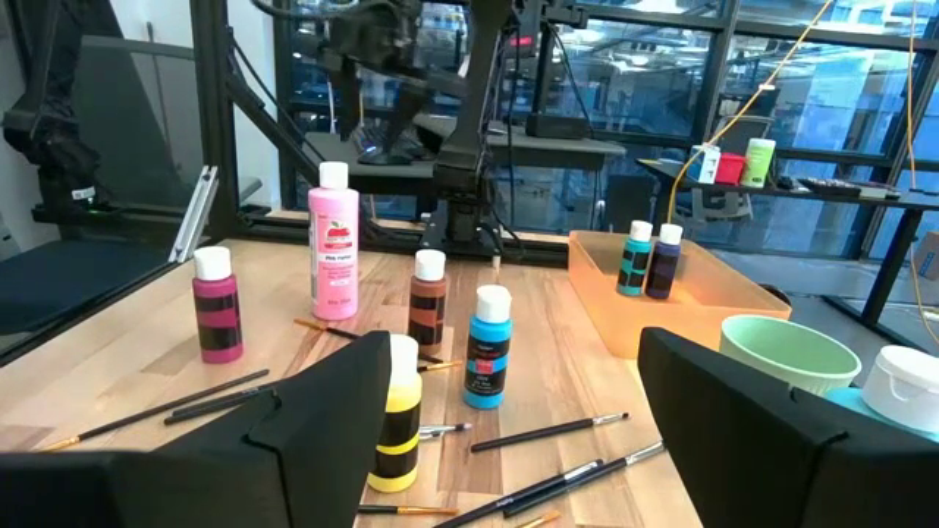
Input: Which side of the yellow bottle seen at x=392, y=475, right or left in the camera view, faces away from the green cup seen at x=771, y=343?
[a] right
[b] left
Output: [b]
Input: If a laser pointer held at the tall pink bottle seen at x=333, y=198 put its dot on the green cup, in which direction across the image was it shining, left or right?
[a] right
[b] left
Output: [a]
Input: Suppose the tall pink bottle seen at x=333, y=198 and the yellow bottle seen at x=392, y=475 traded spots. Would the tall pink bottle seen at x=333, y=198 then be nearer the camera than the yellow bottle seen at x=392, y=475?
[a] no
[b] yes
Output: [b]
